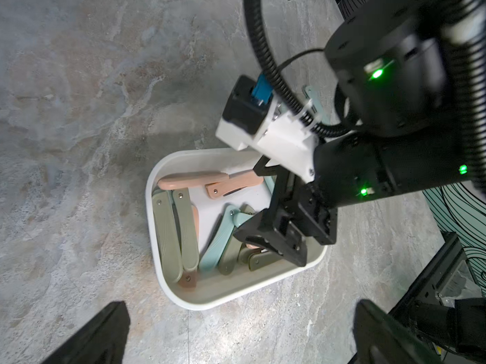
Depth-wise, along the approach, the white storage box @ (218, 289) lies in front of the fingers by 13.0 centimeters.
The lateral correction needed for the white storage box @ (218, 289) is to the left.
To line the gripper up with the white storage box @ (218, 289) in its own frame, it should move 2.3 centimeters left and 14.7 centimeters down.
